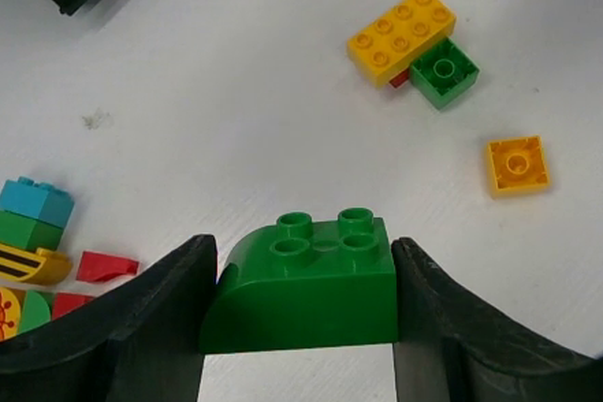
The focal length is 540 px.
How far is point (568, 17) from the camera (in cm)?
36.1
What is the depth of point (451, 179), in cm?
34.0
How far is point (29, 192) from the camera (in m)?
0.333
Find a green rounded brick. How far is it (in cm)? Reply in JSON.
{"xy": [302, 290], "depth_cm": 11.8}
